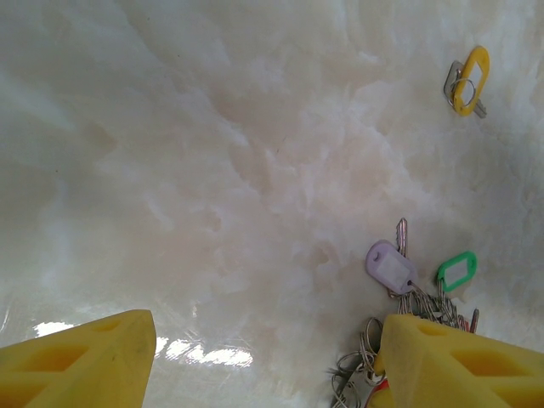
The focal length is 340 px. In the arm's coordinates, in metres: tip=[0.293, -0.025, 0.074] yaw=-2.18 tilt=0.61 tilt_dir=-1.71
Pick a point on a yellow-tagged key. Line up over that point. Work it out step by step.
Yellow-tagged key: at (477, 67)
Going straight down, the gripper lands at: (192, 261)
Error right in the image ~ 0.195 m
Error up in the image ~ 0.100 m
Image right, in the arm's axes = (cos(yaw), sin(yaw)) = (cos(-2.18), sin(-2.18)) = (-0.572, -0.820)
Image up, in the arm's axes = (-sin(yaw), cos(yaw)) = (0.820, -0.572)
Move = error right * image right + error up * image up = 0.195 * (-0.572, -0.820) + 0.100 * (0.820, -0.572) = (-0.030, -0.217) m
Target = tip + move = (0.293, -0.025) + (-0.030, -0.217) = (0.263, -0.242) m
Length of the move = sqrt((-0.030)**2 + (-0.217)**2) = 0.219 m
Lined up already (within 0.02 m)? 0.219 >= 0.02, so no
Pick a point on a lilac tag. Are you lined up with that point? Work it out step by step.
Lilac tag: at (388, 267)
Going straight down, the gripper lands at: (192, 261)
Error right in the image ~ 0.126 m
Error up in the image ~ -0.027 m
Image right, in the arm's axes = (cos(yaw), sin(yaw)) = (cos(-2.18), sin(-2.18)) = (-0.572, -0.820)
Image up, in the arm's axes = (-sin(yaw), cos(yaw)) = (0.820, -0.572)
Move = error right * image right + error up * image up = 0.126 * (-0.572, -0.820) + (-0.027) * (0.820, -0.572) = (-0.094, -0.088) m
Target = tip + move = (0.293, -0.025) + (-0.094, -0.088) = (0.199, -0.113) m
Length of the move = sqrt((-0.094)**2 + (-0.088)**2) = 0.129 m
Lined up (within 0.02 m)? 0.129 >= 0.02, so no
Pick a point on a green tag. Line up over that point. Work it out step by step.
Green tag: at (456, 271)
Going straight down, the gripper lands at: (192, 261)
Error right in the image ~ 0.200 m
Error up in the image ~ -0.044 m
Image right, in the arm's axes = (cos(yaw), sin(yaw)) = (cos(-2.18), sin(-2.18)) = (-0.572, -0.820)
Image up, in the arm's axes = (-sin(yaw), cos(yaw)) = (0.820, -0.572)
Move = error right * image right + error up * image up = 0.200 * (-0.572, -0.820) + (-0.044) * (0.820, -0.572) = (-0.150, -0.139) m
Target = tip + move = (0.293, -0.025) + (-0.150, -0.139) = (0.143, -0.164) m
Length of the move = sqrt((-0.150)**2 + (-0.139)**2) = 0.205 m
Lined up already (within 0.02 m)? 0.205 >= 0.02, so no
